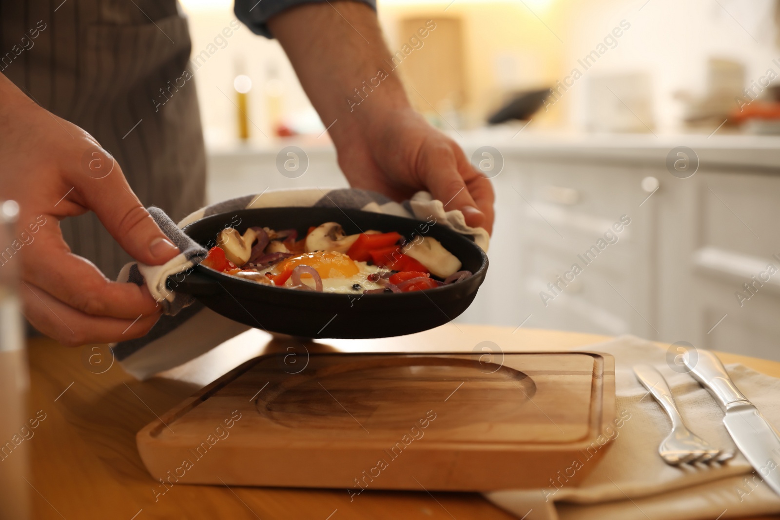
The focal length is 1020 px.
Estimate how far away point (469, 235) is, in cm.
75.1
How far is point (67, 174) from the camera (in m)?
0.629
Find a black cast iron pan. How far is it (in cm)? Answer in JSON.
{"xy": [331, 305], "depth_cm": 61.0}
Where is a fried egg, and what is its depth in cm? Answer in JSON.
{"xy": [331, 271], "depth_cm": 70.2}
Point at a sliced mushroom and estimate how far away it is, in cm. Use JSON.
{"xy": [433, 257], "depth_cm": 72.7}
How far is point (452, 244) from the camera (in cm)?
74.3
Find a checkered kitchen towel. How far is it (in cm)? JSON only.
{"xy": [214, 328], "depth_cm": 75.7}
